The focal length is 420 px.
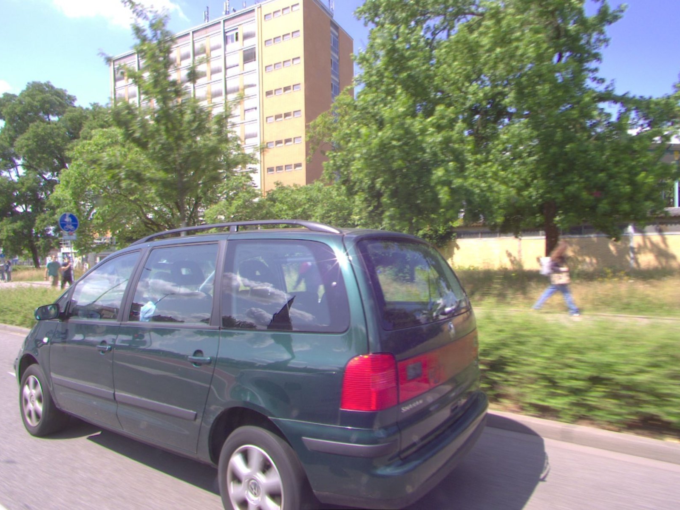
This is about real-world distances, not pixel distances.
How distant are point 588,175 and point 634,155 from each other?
169cm

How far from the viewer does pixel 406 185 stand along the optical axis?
34.2ft

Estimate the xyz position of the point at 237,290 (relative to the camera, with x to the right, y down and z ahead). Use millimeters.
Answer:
(-561, 189, 2316)

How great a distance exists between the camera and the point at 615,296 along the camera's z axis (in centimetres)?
992

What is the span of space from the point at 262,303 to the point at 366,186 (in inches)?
398

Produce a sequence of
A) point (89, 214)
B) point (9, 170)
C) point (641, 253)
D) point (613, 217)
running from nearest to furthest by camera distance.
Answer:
point (613, 217), point (89, 214), point (641, 253), point (9, 170)

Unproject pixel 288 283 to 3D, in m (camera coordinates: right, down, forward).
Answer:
(-0.31, 0.17, 2.52)

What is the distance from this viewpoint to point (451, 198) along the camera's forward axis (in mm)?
9614

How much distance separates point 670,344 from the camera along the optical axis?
3.43 metres

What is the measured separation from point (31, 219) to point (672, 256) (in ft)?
175

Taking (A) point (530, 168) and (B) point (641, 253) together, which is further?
(B) point (641, 253)

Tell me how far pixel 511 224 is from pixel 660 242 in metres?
9.08

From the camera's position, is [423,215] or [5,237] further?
[5,237]

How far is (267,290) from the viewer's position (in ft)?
8.17

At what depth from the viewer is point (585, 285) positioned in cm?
1146

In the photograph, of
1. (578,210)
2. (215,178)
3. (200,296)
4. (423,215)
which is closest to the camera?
(200,296)

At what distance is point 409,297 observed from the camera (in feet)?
6.31

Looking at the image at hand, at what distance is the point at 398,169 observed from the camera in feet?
33.8

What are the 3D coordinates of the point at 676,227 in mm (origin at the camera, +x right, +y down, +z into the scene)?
(16128, -1273, 19379)

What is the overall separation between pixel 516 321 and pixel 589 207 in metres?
11.1

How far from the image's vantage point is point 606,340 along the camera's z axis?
3.96m

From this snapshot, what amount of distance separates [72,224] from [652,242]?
2455 centimetres

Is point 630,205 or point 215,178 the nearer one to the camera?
point 215,178
